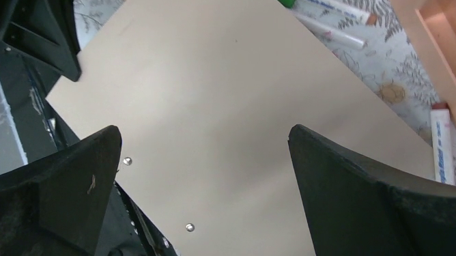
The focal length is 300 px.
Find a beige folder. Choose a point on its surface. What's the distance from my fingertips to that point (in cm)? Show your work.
Where the fingertips would meet: pixel (204, 131), depth: about 14.9 cm
Beige folder: pixel (210, 73), depth: about 26.8 cm
Ahead = object depth - fingertip depth = 26.8 - 14.9 = 11.9 cm
Right of the fingertips: about 0.5 cm
Down from the fingertips: about -3.8 cm
Distance = sqrt(ahead^2 + right^2 + down^2) = sqrt(11.9^2 + 0.5^2 + (-3.8)^2) = 12.5 cm
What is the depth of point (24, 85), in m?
0.458
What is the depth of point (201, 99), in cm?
27.1
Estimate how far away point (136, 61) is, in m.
0.279
